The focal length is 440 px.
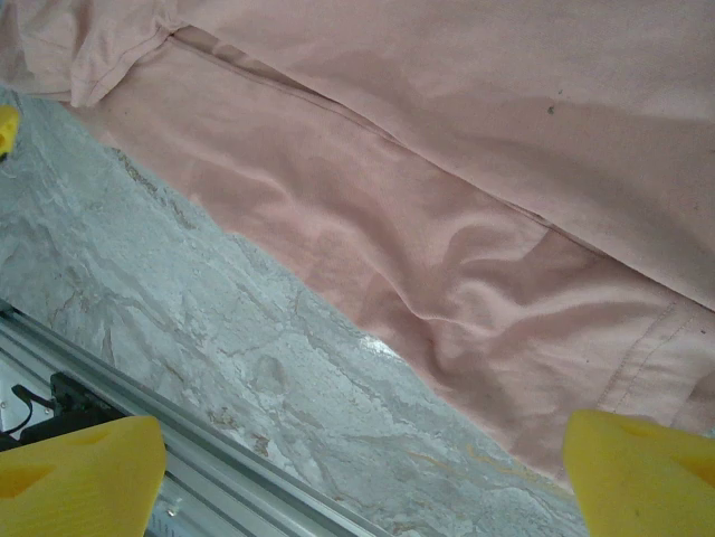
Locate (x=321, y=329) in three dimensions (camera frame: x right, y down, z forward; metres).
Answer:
(-0.024, 0.039, 0.281)

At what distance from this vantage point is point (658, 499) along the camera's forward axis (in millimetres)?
67

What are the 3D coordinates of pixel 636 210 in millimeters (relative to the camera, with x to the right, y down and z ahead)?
(112, -23, 175)

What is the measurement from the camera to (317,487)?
1.008 feet

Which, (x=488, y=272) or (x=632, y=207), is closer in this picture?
(x=632, y=207)

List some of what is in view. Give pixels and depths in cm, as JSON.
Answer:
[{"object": "aluminium rail", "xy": [113, 382], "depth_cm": 46.1}]

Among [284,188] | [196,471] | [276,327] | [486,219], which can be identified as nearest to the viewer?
[486,219]

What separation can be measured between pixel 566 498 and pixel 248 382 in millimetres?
221

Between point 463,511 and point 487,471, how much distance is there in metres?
0.033

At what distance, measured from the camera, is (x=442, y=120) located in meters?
0.206

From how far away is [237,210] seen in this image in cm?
29.5

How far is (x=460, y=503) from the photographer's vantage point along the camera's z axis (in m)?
0.245

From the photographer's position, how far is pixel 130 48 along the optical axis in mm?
322

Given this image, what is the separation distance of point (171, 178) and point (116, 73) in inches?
3.97

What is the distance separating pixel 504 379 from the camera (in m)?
0.218

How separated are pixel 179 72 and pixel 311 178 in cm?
13.9

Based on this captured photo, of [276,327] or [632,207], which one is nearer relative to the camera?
[632,207]

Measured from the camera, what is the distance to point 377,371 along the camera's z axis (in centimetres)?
26.2
